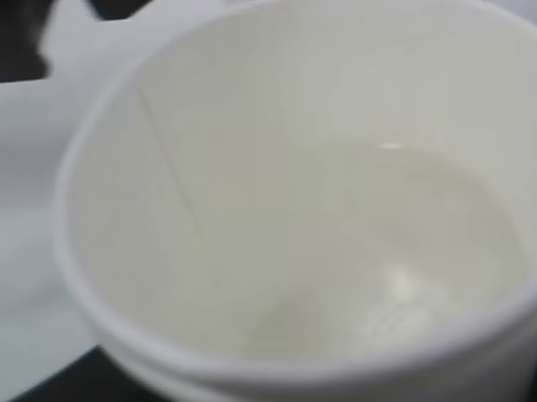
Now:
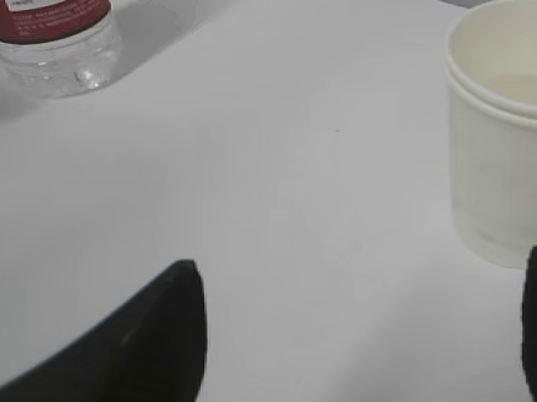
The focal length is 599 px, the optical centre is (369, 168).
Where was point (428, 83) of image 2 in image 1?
out of view
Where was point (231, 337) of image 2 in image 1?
out of view
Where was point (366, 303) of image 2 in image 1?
out of view
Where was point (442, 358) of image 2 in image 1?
out of view
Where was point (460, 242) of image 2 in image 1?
out of view
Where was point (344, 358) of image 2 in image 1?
out of view
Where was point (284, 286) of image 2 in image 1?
out of view
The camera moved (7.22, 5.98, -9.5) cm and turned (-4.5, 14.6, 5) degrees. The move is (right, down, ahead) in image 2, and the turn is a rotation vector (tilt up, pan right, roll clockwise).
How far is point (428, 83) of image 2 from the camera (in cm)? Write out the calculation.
Same point in image 1: out of view, so can't triangulate
Depth by eye ≈ 35.1 cm
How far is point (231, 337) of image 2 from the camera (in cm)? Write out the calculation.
Same point in image 1: out of view, so can't triangulate
Depth by eye ≈ 22.7 cm
